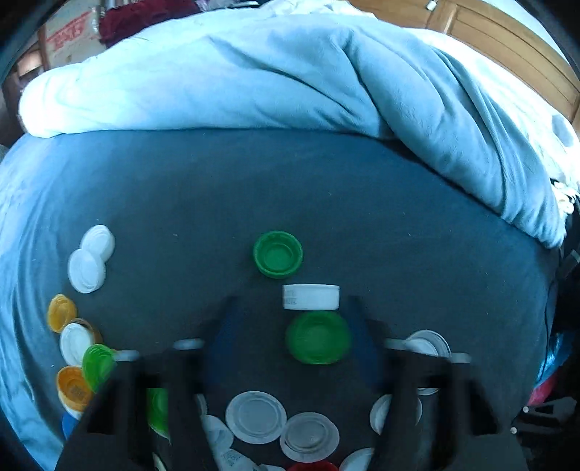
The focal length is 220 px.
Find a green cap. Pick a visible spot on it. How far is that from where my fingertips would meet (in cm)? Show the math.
Where the fingertips would meet: at (290, 302), depth ≈ 13.1 cm
Green cap: at (278, 254), depth ≈ 15.1 cm
Forward = object depth - fingertip depth = 15.1 - 13.1 = 2.0 cm
Right of the fingertips ≈ -0.8 cm
Down from the fingertips ≈ -2.8 cm
Straight-line distance = √(forward² + right² + down²) = √(2.0² + (-0.8)² + (-2.8)²) = 3.5 cm
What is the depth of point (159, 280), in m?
0.137
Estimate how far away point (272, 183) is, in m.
0.191
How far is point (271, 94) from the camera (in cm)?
21.6
